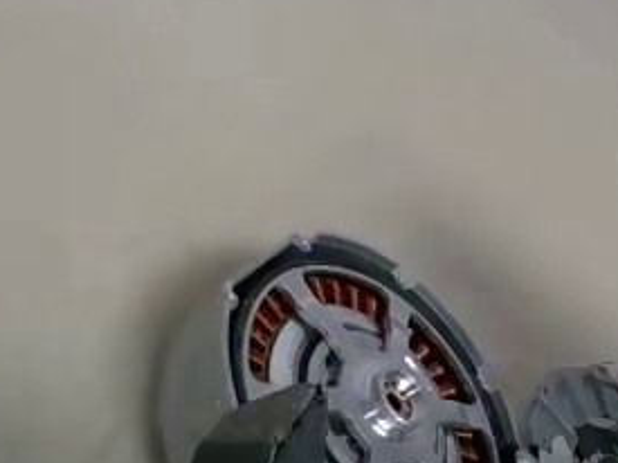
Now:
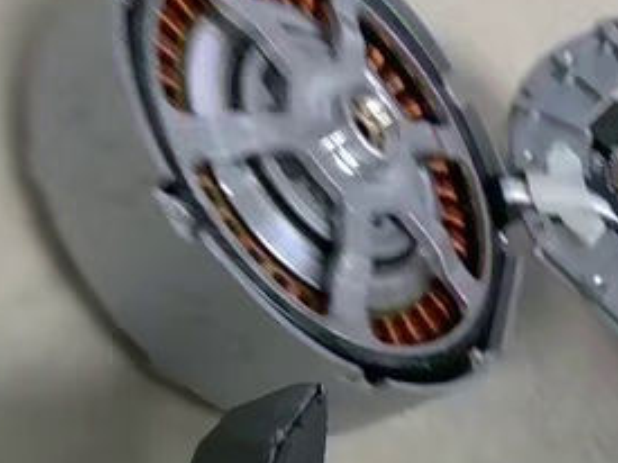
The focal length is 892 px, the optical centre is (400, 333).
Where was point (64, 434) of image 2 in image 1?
out of view
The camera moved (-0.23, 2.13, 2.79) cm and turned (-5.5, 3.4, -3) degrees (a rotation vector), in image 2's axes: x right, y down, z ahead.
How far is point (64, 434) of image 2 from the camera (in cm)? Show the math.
Same point in image 1: out of view, so can't triangulate
Depth by eye ≈ 11.5 cm
